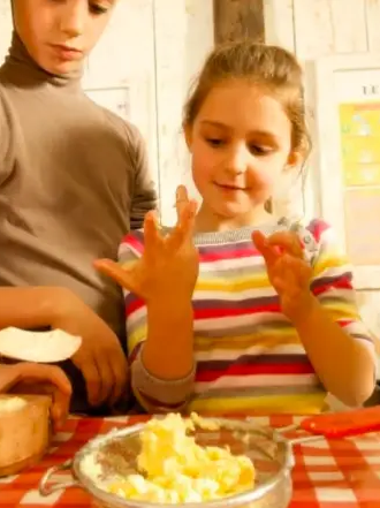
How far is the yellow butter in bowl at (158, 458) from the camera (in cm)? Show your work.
Opposite edges: (81, 465), (254, 465)
Actual span ≈ 14.6 cm
Span in pixels = 254 − 81 = 173 px
Focal length ≈ 650 px
Depth = focal length × actual span / span in pixels = 650 × 14.6 / 173 = 54.9 cm
